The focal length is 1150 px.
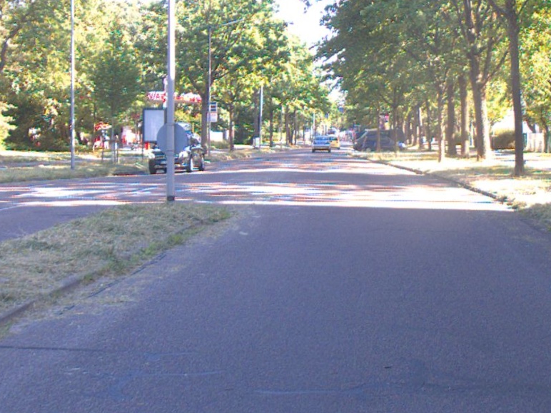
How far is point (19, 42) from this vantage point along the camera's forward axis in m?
61.0

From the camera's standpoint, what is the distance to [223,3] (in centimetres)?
7867

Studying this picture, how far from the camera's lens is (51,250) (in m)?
13.8

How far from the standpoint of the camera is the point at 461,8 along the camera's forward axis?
53.1 meters

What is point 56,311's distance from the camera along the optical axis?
32.7 feet

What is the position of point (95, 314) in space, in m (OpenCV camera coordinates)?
(-1.51, 0.86, 9.70)

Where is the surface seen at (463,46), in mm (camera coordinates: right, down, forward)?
(8212, -6691, 50095)

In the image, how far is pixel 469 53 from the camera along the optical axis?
50778mm

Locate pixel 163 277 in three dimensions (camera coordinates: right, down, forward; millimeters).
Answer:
(-1181, 713, 12267)

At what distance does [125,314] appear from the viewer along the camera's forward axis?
9.69 meters

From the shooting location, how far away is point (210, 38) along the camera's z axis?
7746cm

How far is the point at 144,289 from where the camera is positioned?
11.2 metres
